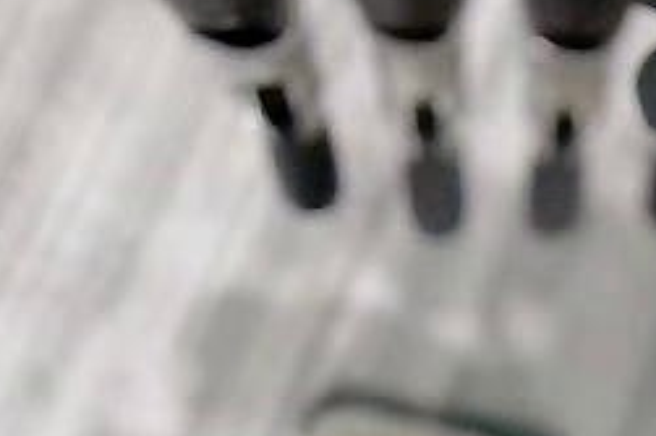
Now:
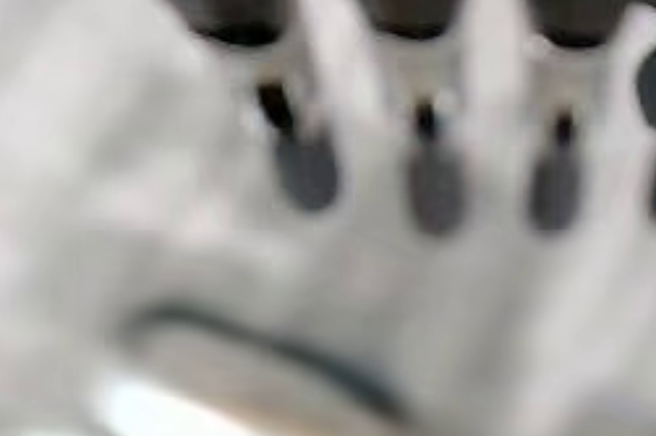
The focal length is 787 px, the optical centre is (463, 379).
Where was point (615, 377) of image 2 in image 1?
out of view
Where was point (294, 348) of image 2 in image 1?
[459, 417]
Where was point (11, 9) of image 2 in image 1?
[163, 134]
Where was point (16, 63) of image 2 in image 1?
[173, 184]
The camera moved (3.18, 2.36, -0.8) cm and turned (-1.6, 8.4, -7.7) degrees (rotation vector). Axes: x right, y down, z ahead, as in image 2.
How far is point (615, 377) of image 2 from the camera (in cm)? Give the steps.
Same point in image 1: out of view, so can't triangulate
Estimated depth: about 56.9 cm
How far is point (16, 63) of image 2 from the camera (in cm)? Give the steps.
Same point in image 1: (173, 184)
Lens distortion: small
Without the rotation = (173, 184) rotated by (1.6, -8.4, 7.7) degrees = (64, 99)
Parallax in x = 64 - 16 = 48 px
Pixels from centre = 64 - 463 = -399 px
Depth = (focal length * move right - pixels from centre * move ahead) / parallax = (787 * 3.18 - (-399) * (-0.8)) / 48 = (2502.66 - 319.2) / 48 = 2183.46 / 48 = 45.5 cm
